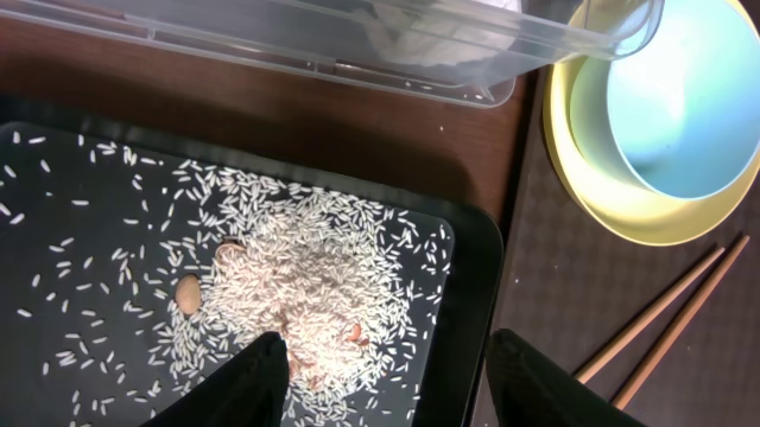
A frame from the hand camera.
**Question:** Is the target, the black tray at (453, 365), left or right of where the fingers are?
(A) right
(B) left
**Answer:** A

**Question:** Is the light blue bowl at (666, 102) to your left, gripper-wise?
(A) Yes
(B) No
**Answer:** B

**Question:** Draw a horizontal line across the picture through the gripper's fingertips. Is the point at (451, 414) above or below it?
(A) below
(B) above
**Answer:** A

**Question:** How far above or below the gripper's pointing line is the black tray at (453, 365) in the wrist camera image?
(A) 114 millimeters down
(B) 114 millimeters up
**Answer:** A

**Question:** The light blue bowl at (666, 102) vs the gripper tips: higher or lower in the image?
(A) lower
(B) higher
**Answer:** B

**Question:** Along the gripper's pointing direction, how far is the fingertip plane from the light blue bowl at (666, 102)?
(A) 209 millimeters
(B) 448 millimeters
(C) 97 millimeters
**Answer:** A

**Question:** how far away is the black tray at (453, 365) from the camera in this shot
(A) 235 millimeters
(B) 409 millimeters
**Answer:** A

